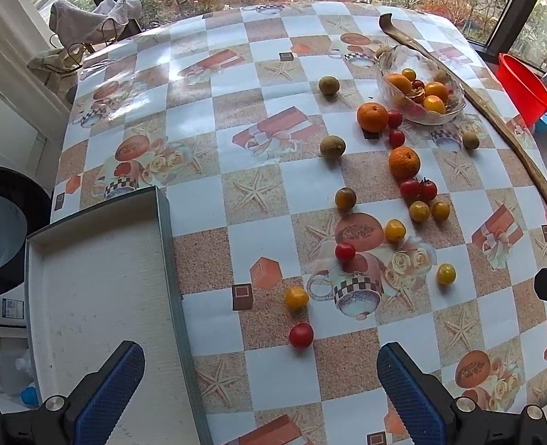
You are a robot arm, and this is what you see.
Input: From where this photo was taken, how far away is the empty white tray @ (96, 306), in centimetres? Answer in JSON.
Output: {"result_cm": 26.1}
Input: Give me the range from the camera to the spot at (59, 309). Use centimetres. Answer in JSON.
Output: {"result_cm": 26.2}
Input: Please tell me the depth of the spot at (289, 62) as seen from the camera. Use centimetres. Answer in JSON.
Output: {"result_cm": 37.3}
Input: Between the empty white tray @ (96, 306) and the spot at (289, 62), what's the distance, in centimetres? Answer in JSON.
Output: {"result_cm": 41.3}
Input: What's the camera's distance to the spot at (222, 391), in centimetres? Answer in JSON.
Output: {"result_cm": 23.4}
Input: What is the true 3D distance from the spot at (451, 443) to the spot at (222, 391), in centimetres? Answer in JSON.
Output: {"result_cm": 23.7}
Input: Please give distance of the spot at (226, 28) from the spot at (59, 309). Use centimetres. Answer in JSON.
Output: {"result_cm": 50.4}
